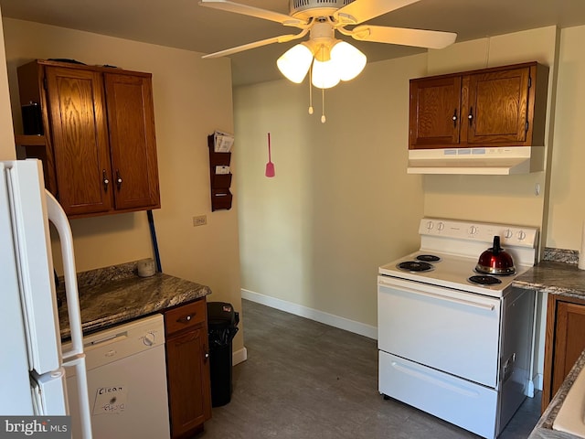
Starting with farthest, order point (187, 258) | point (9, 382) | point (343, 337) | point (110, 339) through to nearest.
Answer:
point (343, 337) > point (187, 258) > point (110, 339) > point (9, 382)

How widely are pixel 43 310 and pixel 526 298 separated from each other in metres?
2.74

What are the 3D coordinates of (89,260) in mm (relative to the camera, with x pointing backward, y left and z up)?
(-2674, 1248, -250)

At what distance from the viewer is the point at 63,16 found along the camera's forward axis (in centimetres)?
228

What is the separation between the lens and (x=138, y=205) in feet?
8.46

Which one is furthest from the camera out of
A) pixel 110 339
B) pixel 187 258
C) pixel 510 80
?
pixel 187 258

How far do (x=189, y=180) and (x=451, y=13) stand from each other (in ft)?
6.49

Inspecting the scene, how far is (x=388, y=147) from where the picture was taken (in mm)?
3678

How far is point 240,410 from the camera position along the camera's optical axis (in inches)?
117

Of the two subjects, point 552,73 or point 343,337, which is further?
point 343,337

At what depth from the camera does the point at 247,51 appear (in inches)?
123

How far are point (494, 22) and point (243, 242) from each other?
3.47 m

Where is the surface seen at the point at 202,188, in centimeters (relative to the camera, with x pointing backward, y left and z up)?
(-326, 67, 23)

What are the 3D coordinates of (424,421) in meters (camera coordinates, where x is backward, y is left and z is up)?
(-2.83, -0.86, -1.31)

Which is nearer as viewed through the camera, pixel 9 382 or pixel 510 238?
pixel 9 382

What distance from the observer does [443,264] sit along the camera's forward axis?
2998mm

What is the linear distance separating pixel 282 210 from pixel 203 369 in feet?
7.52

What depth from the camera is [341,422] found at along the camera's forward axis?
2832mm

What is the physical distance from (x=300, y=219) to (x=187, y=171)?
162 cm

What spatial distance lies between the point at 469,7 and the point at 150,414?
2.72 meters

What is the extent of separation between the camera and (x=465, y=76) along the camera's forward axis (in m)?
2.75

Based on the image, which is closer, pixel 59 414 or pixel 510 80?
pixel 59 414

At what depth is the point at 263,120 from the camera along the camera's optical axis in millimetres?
4621
